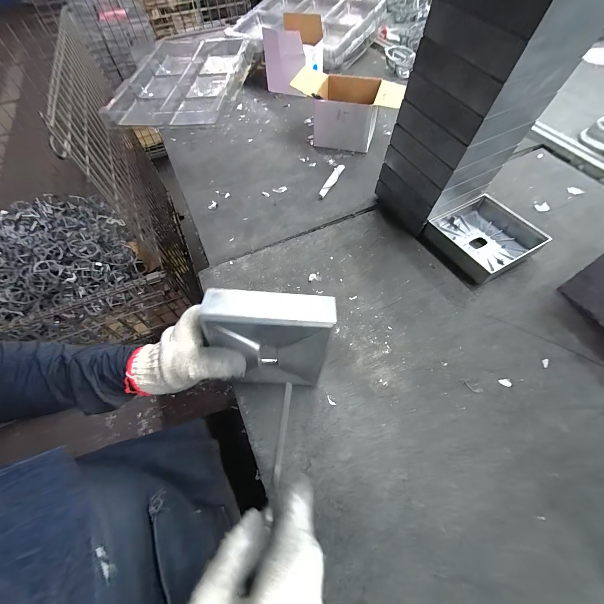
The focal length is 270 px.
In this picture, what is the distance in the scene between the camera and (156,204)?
1291mm

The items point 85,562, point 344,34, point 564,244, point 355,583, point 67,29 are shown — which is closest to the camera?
point 85,562

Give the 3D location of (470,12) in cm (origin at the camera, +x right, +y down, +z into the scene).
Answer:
(17.8, -30.7, 28.4)

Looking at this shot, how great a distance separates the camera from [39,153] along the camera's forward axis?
1.25 m

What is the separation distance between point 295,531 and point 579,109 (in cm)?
116.1

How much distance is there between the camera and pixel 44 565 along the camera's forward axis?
165mm

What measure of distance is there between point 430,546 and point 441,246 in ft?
1.33

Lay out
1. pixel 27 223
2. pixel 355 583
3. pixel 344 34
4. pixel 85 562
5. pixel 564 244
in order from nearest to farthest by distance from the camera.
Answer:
pixel 85 562 → pixel 355 583 → pixel 564 244 → pixel 344 34 → pixel 27 223

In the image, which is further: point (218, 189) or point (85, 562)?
point (218, 189)

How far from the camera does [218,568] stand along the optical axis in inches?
7.52

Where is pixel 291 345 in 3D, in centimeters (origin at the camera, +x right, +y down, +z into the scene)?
(-1.1, 4.6, 28.4)

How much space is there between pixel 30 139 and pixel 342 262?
5.329ft

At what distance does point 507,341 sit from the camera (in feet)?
1.26

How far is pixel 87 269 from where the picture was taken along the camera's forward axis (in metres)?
1.14

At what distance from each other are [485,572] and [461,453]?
101 millimetres

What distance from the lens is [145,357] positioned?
309 millimetres

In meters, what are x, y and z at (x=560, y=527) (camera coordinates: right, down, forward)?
(0.266, 0.232, 0.276)

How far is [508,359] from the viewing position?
1.212 feet

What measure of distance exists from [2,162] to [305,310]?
1.80m

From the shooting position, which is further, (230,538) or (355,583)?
(355,583)

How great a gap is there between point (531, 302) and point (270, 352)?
410mm

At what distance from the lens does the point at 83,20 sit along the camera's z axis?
144.4 cm
